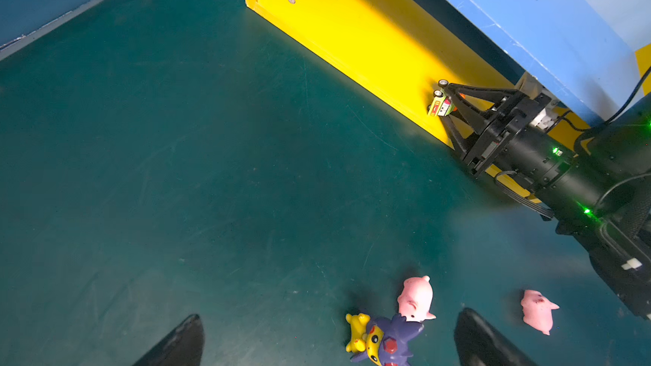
[INFO] remaining stroke from the fingertips to the purple-hooded figurine at (x=383, y=343): 65 mm
[INFO] lateral move to align with the pink pig at (x=415, y=299): right: 92 mm
[INFO] lens-to-pink pig at (x=415, y=299) distance: 256 mm
[INFO] tool-frame planar fingertip move to the purple-hooded figurine at (x=383, y=343): right: 47 mm, down: 114 mm
